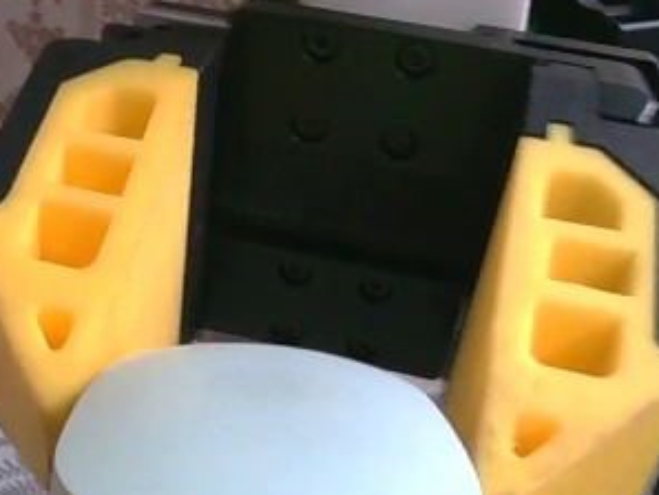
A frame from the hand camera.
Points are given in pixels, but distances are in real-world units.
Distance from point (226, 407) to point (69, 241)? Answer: Approx. 1.8 inches
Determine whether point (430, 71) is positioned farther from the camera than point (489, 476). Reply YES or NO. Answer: YES
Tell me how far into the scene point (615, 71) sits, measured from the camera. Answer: Approx. 5.8 inches
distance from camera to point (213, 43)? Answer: Approx. 5.6 inches
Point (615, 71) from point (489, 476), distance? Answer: Approx. 3.2 inches
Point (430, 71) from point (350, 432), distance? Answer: Approx. 3.3 inches
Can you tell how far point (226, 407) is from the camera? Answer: Approx. 3.2 inches
